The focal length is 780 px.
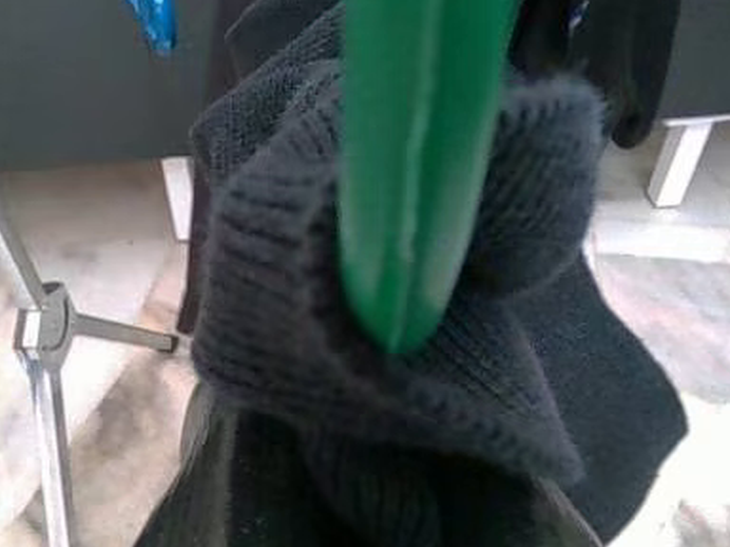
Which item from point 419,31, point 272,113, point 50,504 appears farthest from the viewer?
point 50,504

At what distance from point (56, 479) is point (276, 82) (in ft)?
2.123

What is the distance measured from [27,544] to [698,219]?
102.9 centimetres

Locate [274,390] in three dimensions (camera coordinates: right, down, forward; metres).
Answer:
(-0.007, 0.009, 0.061)

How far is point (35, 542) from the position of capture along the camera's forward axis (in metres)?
0.812

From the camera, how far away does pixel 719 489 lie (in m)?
0.892

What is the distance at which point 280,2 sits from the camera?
0.435 ft

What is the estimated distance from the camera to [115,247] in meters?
1.140

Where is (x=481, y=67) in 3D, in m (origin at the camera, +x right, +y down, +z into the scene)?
(0.009, -0.015, 0.060)

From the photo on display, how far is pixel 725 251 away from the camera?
3.797 ft

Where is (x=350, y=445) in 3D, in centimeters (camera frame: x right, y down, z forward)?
(-0.1, 1.4, 6.1)

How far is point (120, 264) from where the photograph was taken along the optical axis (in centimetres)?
111.4

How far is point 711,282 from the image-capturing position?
111.5 cm

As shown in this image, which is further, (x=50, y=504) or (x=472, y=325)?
(x=50, y=504)

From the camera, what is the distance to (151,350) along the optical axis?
1006 millimetres

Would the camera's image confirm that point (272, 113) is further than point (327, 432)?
Yes

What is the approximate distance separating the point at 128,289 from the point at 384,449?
3.525 ft

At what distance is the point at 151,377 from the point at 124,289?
0.167 m

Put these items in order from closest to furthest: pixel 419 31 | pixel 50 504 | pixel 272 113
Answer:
pixel 419 31 < pixel 272 113 < pixel 50 504

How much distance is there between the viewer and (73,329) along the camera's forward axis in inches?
27.36
